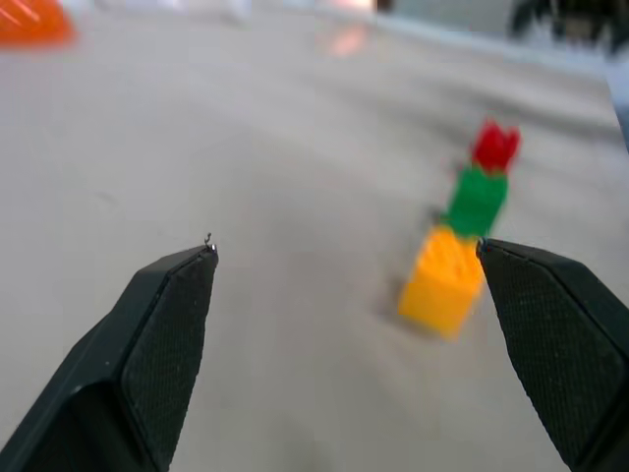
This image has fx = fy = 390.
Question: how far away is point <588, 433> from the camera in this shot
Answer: 6.3 cm

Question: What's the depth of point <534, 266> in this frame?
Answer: 7.8 cm

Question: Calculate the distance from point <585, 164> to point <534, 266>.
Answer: 37.8 cm

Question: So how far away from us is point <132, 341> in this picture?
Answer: 6.0 cm

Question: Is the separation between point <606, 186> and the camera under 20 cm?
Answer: no

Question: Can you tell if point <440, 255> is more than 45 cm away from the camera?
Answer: no

